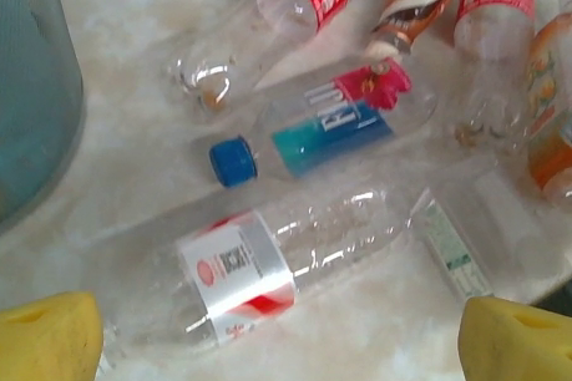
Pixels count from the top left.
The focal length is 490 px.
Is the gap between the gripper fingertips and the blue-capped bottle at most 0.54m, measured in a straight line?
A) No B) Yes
B) Yes

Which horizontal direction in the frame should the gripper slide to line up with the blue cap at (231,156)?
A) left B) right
A) left

